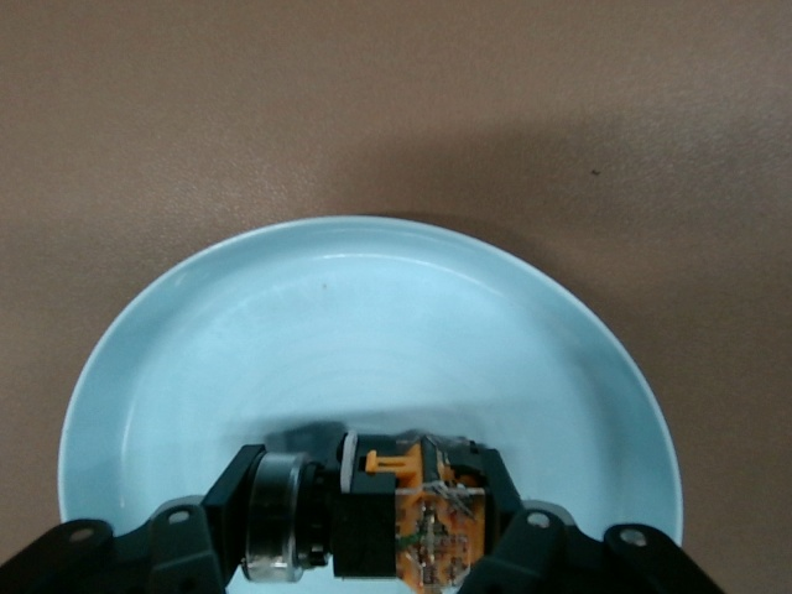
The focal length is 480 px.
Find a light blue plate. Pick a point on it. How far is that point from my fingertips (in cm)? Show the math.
Where the fingertips would meet: pixel (369, 483), depth ~ 16.4 cm
Light blue plate: pixel (366, 322), depth ~ 14.2 cm
Ahead = object depth - fingertip depth = 14.2 - 16.4 = -2.2 cm
Right of the fingertips ~ 0.1 cm
Down from the fingertips ~ -5.6 cm
Distance = sqrt(ahead**2 + right**2 + down**2) = sqrt((-2.2)**2 + 0.1**2 + (-5.6)**2) = 6.0 cm
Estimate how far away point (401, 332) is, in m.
0.142
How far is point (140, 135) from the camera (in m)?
0.141
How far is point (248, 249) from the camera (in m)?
0.131
